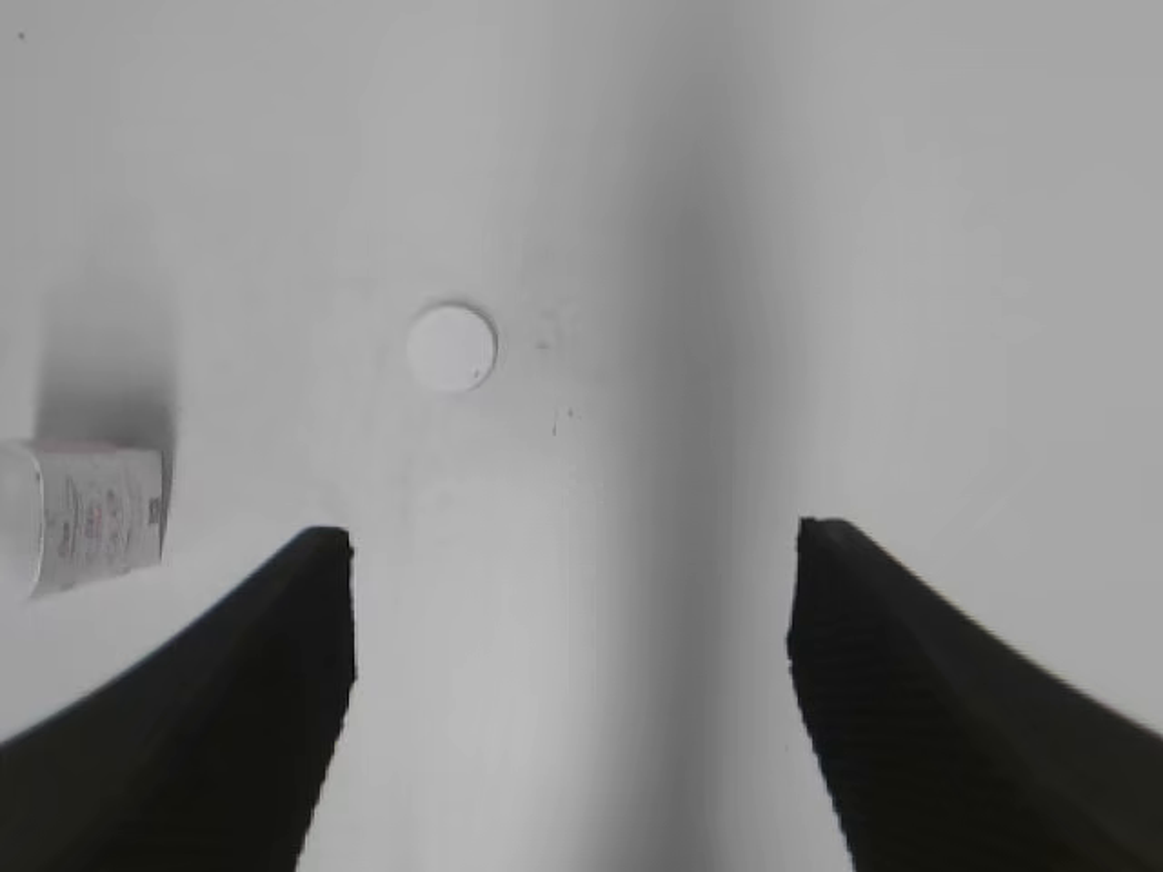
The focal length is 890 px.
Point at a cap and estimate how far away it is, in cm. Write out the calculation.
Location: (449, 347)
Edge pixels: (452, 300), (452, 393)
Size in pixels = 393 - 300 = 93 px
Actual size ≈ 4.0 cm
Depth = focal length * actual size / size in pixels = 890 * 4.0 / 93 = 38.3 cm
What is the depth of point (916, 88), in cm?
39.0
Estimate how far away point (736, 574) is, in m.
0.389
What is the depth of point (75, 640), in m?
0.389
